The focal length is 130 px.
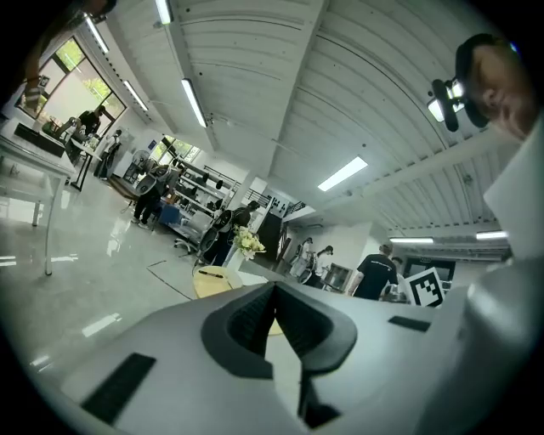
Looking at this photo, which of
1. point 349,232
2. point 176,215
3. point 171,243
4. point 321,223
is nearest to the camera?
point 171,243

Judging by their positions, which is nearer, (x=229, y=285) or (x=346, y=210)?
(x=229, y=285)

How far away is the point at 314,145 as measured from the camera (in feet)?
6.750

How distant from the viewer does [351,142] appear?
62.78 inches

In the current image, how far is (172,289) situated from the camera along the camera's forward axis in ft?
3.785

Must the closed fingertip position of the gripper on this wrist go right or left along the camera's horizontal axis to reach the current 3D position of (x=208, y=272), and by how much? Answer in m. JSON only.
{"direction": "left", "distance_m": 0.370}

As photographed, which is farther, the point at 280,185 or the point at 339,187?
the point at 280,185

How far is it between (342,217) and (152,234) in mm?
5112

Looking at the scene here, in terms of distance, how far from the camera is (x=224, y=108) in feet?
6.606

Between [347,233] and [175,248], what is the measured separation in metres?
4.689

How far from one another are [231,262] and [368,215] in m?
3.713

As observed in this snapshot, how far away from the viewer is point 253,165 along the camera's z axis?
3.719 m

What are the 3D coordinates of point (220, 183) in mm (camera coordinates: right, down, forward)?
(-1266, -872, 3011)

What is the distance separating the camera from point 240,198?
359.5 centimetres

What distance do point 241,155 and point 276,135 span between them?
1855mm

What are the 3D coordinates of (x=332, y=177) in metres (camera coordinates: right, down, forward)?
(1.043, -0.697, 2.005)

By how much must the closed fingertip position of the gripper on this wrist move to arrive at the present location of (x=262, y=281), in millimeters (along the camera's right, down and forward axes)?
(-66, 343, 648)

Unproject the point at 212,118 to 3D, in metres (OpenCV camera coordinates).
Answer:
(-1.220, -2.071, 2.102)

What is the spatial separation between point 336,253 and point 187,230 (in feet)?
13.791

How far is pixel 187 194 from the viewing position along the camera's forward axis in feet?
9.782

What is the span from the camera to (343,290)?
278.0 centimetres

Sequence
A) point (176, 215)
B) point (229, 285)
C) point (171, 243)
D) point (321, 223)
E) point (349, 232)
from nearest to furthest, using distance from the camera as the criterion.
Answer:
point (229, 285), point (171, 243), point (176, 215), point (349, 232), point (321, 223)

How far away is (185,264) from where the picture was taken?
1.862m

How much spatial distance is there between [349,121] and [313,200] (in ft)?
8.719

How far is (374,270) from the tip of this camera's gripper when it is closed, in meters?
1.826

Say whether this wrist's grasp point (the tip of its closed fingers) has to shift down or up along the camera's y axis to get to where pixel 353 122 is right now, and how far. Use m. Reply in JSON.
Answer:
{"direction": "up", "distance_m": 1.344}

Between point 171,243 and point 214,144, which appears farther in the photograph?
point 214,144
